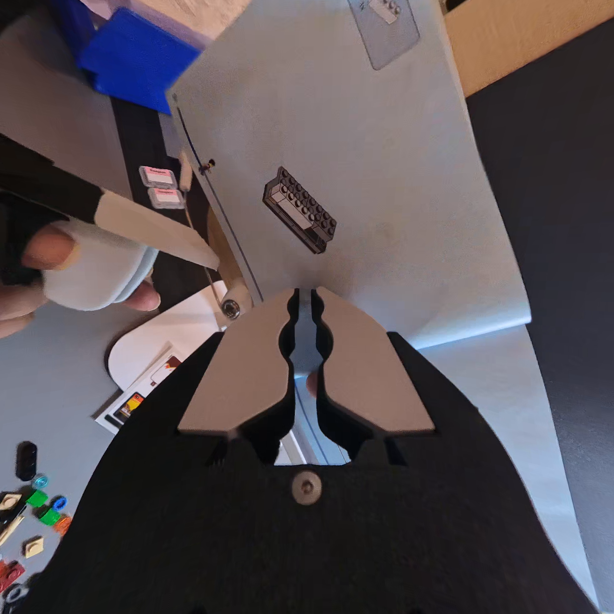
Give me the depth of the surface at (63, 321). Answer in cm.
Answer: 21.2
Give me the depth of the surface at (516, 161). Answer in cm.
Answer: 10.3
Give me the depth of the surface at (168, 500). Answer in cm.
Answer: 4.8
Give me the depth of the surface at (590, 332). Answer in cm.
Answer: 11.0
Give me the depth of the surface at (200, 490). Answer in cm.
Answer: 4.9
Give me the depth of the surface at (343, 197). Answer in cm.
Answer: 11.5
